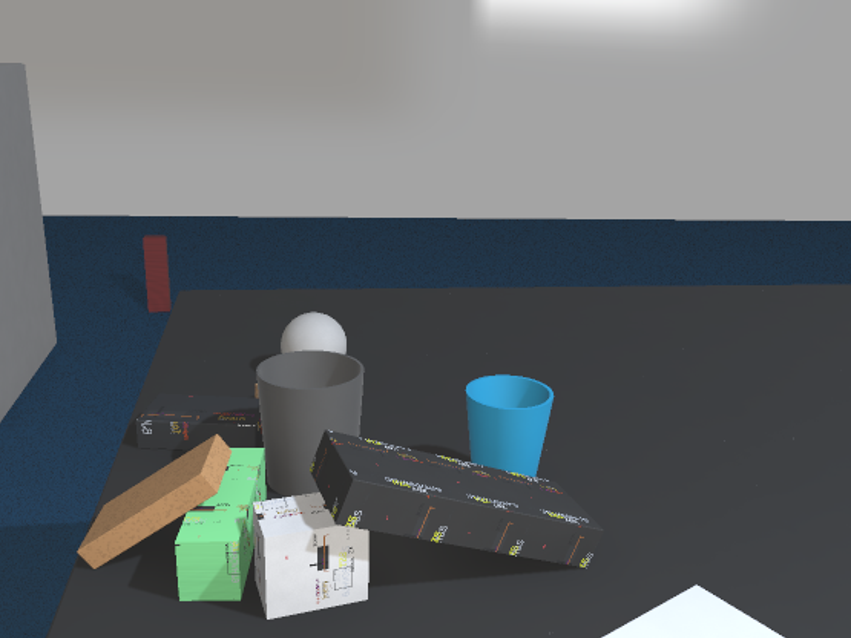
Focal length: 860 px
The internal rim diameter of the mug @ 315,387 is 7.7 cm.
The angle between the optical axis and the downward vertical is 72 deg.
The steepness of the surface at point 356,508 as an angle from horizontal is 90 deg.
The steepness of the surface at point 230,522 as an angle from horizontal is 0 deg.
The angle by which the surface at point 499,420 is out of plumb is 7 deg.
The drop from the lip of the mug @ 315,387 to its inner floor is 9.0 cm.
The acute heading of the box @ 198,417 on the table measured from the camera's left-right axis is 3 deg.
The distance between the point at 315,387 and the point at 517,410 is 17.7 cm.
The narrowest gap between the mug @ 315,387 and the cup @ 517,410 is 7.9 cm.
